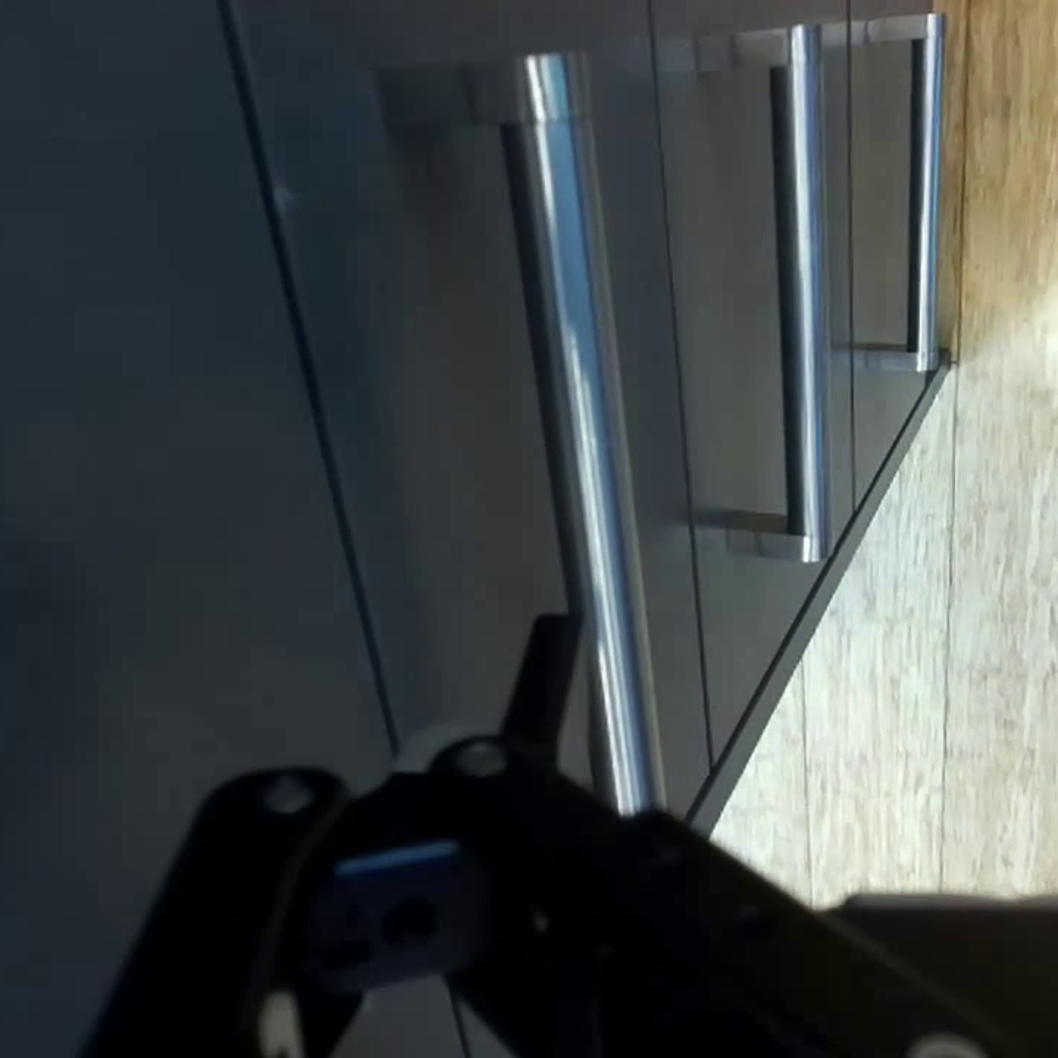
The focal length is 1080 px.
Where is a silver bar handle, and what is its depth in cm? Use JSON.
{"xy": [548, 127], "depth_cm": 17.5}
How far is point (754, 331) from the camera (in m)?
0.38
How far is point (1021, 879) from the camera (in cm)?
103.6
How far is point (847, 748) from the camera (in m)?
1.05
